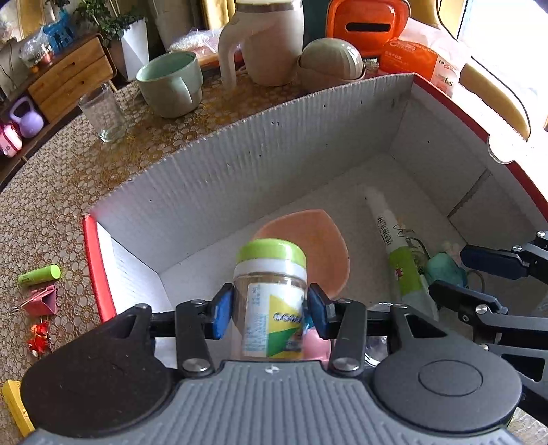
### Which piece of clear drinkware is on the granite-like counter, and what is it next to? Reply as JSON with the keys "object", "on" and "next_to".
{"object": "clear glass", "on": "speckled brown counter", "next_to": "green mug"}

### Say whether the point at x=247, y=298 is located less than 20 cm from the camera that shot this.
Yep.

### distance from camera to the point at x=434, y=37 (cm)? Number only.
25.3

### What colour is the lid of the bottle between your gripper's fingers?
Light green

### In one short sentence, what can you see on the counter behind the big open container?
There is a clear glass, a green mug, a beige pitcher, stacked beige cups or bowls, and some orange items.

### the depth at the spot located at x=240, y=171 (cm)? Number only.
16.9

